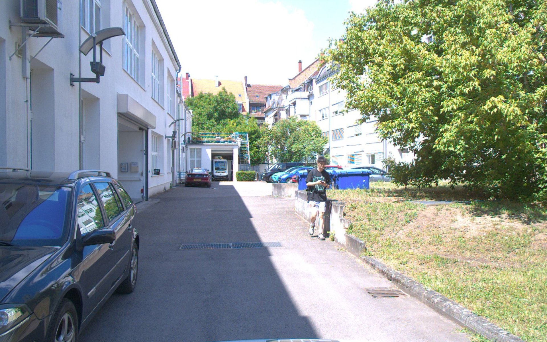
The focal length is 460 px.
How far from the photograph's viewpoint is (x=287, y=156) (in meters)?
58.9

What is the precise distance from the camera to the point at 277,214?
589 inches

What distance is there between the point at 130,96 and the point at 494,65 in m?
13.1

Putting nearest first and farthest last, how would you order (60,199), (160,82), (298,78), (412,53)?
(60,199) → (412,53) → (160,82) → (298,78)

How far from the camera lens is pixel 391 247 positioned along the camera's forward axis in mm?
7963

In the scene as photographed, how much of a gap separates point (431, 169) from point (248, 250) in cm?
583

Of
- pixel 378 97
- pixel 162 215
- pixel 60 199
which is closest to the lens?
pixel 60 199

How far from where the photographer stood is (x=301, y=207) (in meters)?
14.1

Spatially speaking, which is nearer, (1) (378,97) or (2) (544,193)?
(2) (544,193)

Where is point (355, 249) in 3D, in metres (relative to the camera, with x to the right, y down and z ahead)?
(1.42, 1.41, 8.37)

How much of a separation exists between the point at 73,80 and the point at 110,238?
7295 mm

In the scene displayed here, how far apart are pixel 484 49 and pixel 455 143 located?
2125 millimetres

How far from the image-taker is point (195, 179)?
110 feet

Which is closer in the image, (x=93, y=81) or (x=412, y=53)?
(x=412, y=53)

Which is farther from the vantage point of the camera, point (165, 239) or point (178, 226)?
point (178, 226)

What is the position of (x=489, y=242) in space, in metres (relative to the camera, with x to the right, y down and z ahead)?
(3.38, 1.13, 7.33)

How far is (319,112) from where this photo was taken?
6358 cm

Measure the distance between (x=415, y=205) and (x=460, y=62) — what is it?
3230 millimetres

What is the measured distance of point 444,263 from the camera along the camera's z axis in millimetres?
6768

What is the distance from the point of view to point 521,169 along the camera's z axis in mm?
10244

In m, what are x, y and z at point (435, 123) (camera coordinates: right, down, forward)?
(3.54, -0.96, 10.32)

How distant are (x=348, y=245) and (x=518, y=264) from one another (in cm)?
318

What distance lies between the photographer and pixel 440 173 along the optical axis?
12381mm
